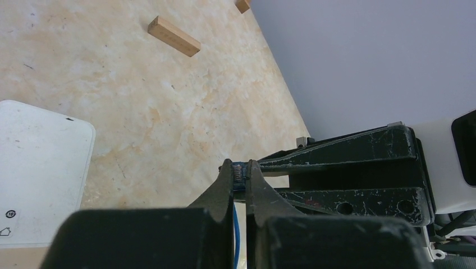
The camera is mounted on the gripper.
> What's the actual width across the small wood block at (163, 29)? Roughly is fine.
3 cm
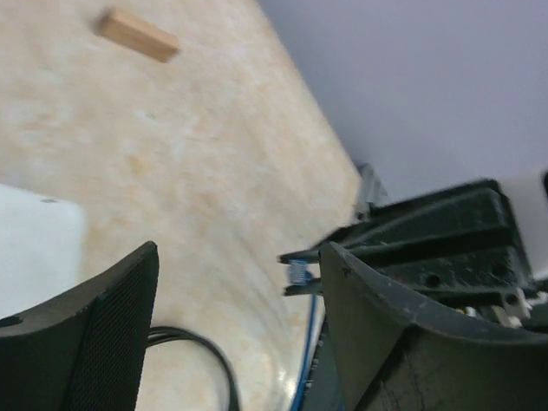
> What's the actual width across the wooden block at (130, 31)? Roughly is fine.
3 cm
